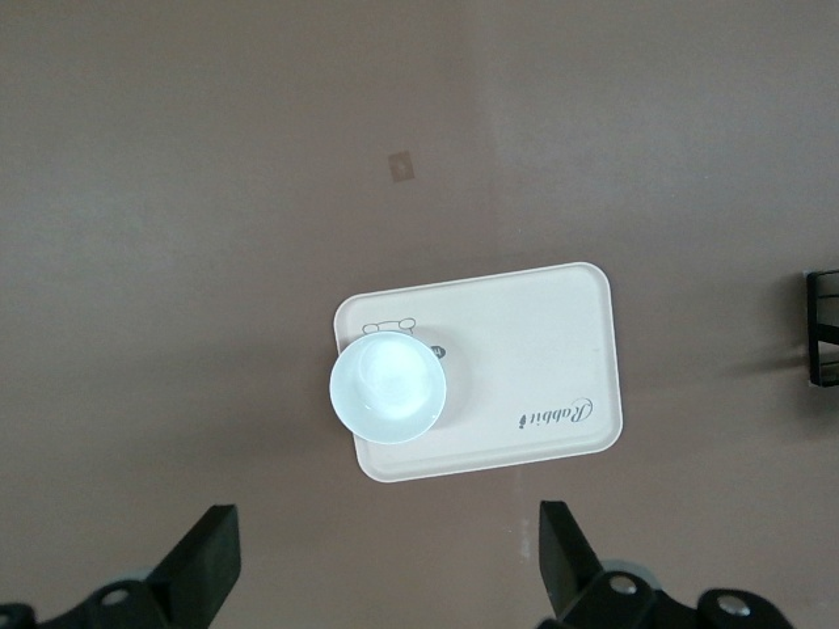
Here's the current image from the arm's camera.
1. The white bowl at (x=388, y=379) — depth, in mm? Roughly is fine. Tell me briefly.
Around 560 mm.
2. sideways offset the white bowl vs gripper
Give it in mm. Roughly is fine. Tell me briefly.
Close to 29 mm to the left.
